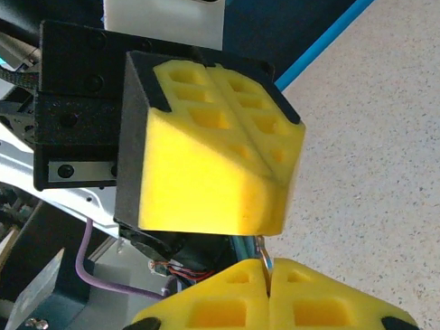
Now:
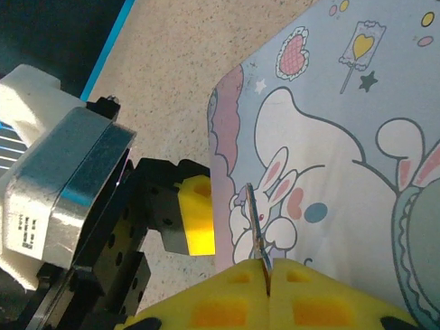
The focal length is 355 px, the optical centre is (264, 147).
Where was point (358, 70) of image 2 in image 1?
out of view
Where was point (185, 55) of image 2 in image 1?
[412, 67]
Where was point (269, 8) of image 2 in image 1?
out of view
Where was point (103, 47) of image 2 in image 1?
[295, 61]
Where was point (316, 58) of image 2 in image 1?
out of view
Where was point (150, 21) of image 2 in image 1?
[365, 44]
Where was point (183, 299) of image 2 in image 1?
on the gripper
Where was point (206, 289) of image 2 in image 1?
on the gripper
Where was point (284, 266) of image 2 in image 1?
on the gripper
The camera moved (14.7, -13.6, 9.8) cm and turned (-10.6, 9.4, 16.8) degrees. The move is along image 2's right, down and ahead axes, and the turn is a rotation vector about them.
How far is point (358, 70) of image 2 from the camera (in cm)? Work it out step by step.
In image 1: out of view, so can't triangulate
Depth by eye ≈ 10.8 cm
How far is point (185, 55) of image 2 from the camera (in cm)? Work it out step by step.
In image 1: (412, 67)
Lens distortion: small
With the camera's turn undone = (412, 67) rotated by (10.6, -9.4, -16.8) degrees = (317, -32)
Disparity in x = 317 - 185 = 132 px
Pixels from centre = 317 - 264 = 53 px
Depth = (focal length * move right - pixels from centre * move ahead) / disparity = (355 * 14.7 - 53 * 9.8) / 132 = (5218.5 - 519.4) / 132 = 4699.1 / 132 = 35.6 cm
